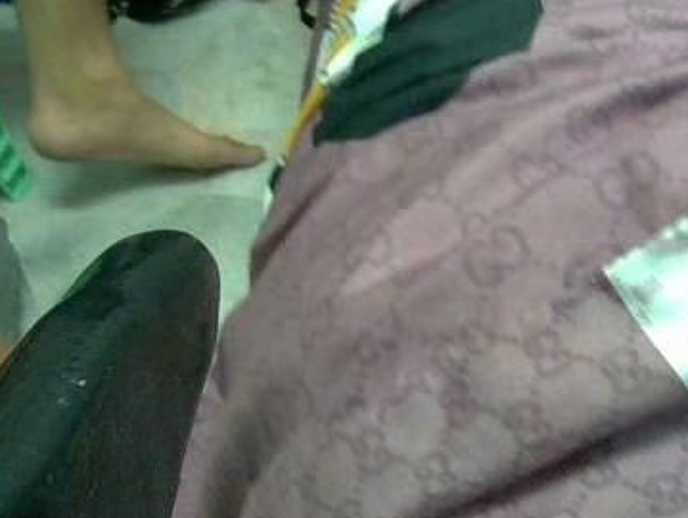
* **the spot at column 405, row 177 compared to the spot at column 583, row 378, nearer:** spot at column 583, row 378
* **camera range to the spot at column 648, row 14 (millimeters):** 267
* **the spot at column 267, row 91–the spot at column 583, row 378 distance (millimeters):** 895
